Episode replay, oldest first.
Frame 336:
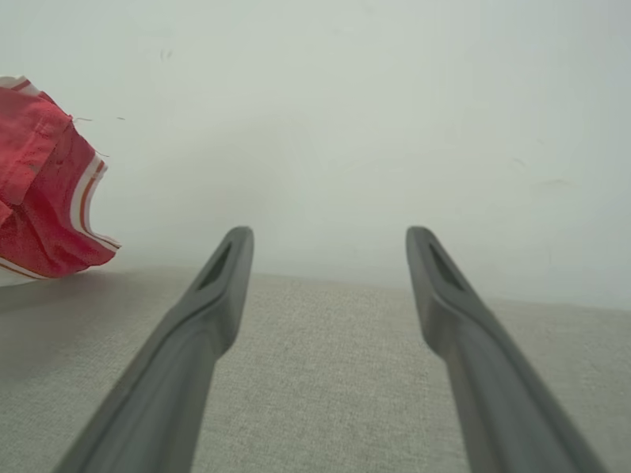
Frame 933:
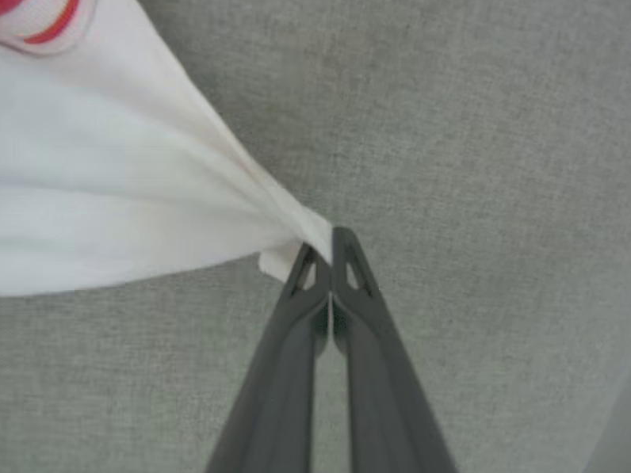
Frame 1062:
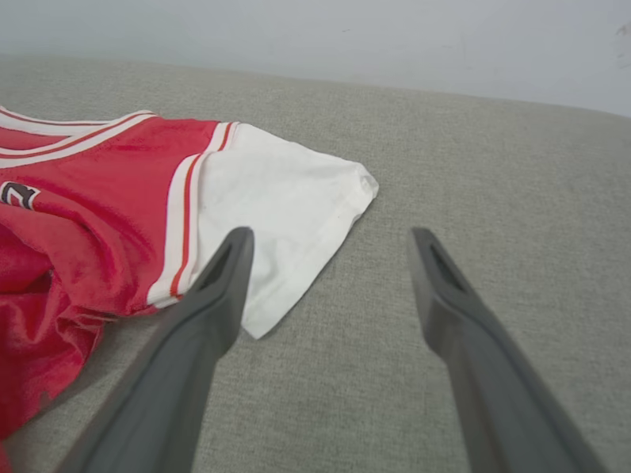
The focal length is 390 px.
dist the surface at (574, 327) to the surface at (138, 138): 305 mm.
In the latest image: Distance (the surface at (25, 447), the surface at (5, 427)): 12 mm.
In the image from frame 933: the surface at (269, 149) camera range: 130 mm.
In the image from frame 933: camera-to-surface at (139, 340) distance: 139 mm.
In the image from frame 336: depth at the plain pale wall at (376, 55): 479 mm.
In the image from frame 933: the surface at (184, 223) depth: 127 mm.
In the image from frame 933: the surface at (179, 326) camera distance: 140 mm.
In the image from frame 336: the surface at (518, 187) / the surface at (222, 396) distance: 437 mm.
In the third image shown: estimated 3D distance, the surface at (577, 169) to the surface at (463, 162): 90 mm.
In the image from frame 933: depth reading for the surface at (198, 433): 152 mm.
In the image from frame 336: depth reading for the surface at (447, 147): 500 mm.
